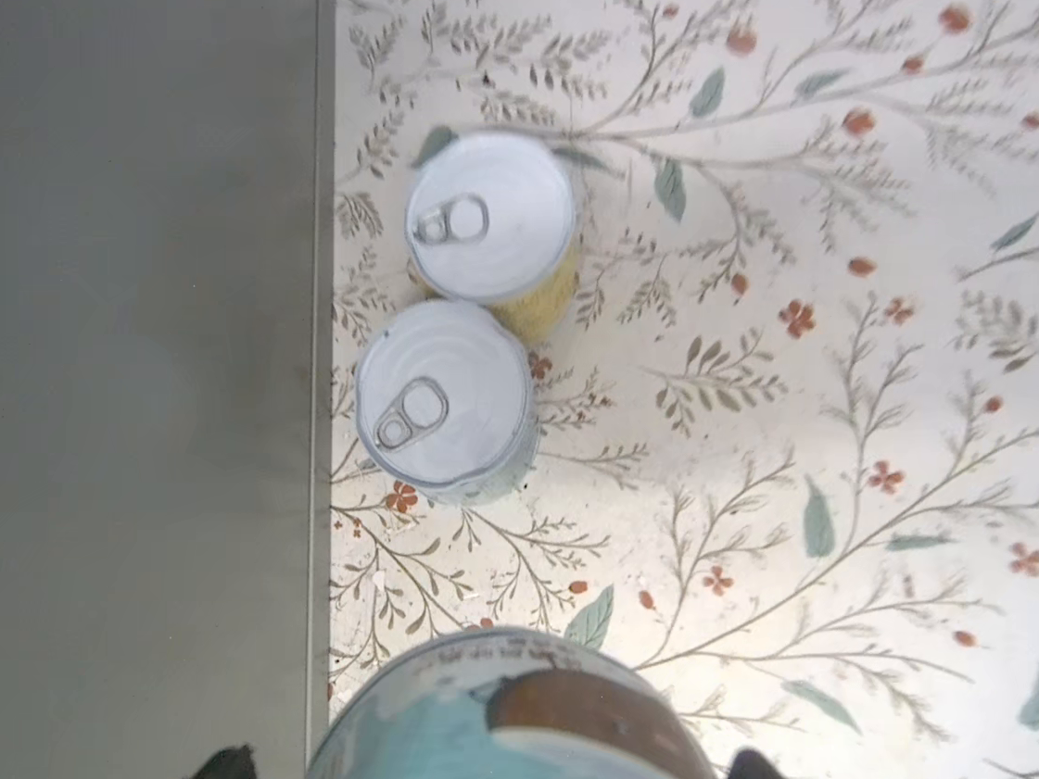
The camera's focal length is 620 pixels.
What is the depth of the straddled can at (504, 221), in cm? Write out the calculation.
True size ≈ 7.3 cm
Edge pixels: (459, 299), (547, 148)
Size in pixels = √((547 - 459)² + (299 - 148)²) = 175 px
Distance = focal length · true size / size in pixels = 620 · 7.3 / 175 = 25.9 cm
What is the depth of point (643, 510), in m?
0.29
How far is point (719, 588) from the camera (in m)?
0.28
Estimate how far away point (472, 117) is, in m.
0.35
